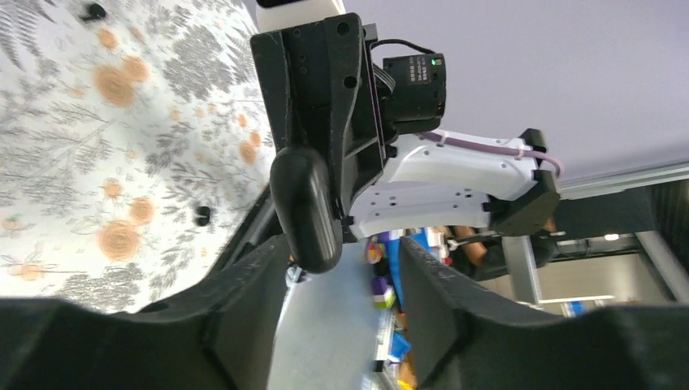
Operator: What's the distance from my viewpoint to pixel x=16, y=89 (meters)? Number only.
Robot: 0.303
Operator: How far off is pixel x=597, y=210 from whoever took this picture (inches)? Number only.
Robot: 34.0
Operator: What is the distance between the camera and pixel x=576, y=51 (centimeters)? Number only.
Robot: 62.1
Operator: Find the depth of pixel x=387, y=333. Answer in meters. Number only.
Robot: 0.969
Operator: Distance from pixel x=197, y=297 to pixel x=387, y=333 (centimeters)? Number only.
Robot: 96.7
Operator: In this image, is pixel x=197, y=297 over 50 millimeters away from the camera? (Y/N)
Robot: Y.
